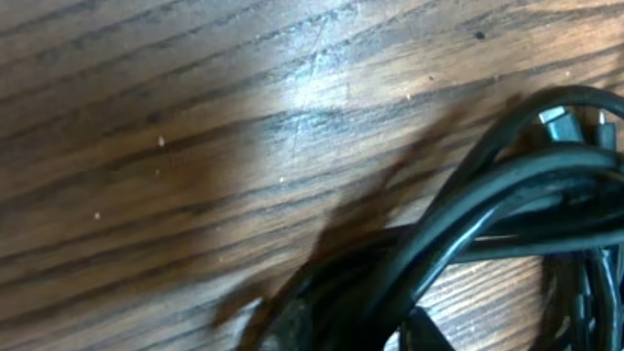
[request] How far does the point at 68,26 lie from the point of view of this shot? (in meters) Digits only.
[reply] 0.095
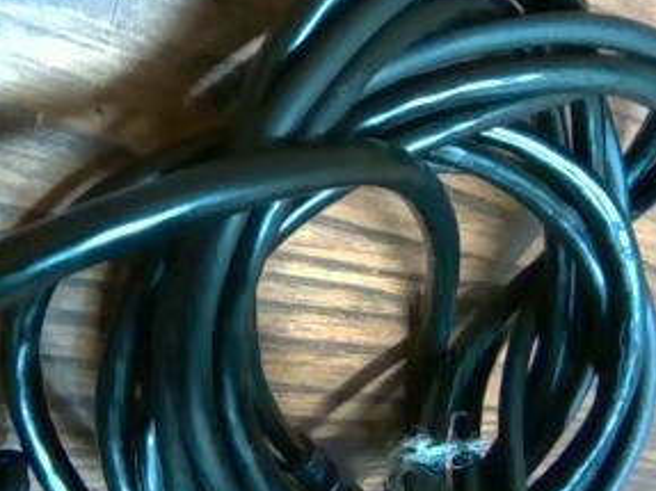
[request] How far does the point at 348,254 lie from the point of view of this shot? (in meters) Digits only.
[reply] 0.120
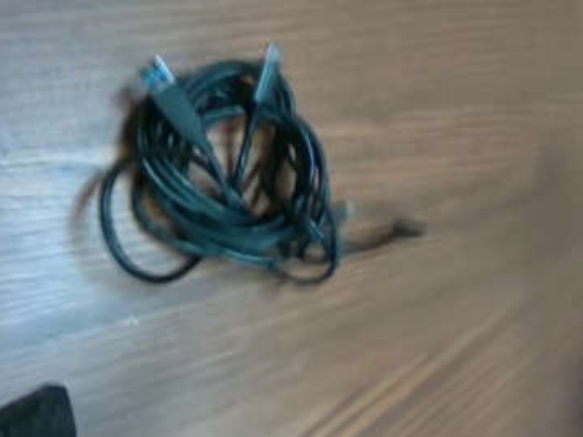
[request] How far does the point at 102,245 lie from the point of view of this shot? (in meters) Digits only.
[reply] 0.254
